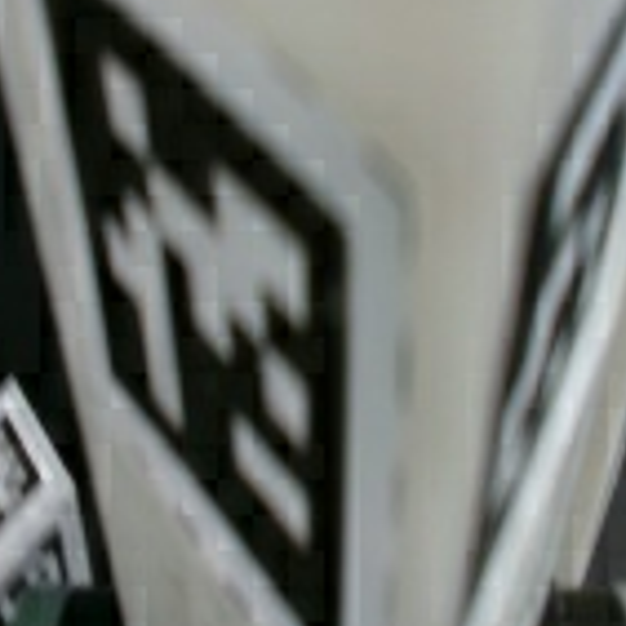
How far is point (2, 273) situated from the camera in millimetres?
253

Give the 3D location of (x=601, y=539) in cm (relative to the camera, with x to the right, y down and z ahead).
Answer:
(8.6, 3.8, 21.3)

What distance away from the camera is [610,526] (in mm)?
216

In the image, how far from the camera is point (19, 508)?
0.176 m

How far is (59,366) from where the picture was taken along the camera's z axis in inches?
9.28

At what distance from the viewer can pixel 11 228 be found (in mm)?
263

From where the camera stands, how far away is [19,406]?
0.189 m

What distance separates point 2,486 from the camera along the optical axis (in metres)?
0.179

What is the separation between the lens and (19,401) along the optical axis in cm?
19.0

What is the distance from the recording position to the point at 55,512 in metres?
0.177

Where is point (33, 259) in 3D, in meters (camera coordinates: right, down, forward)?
(-0.103, -0.011, 0.256)
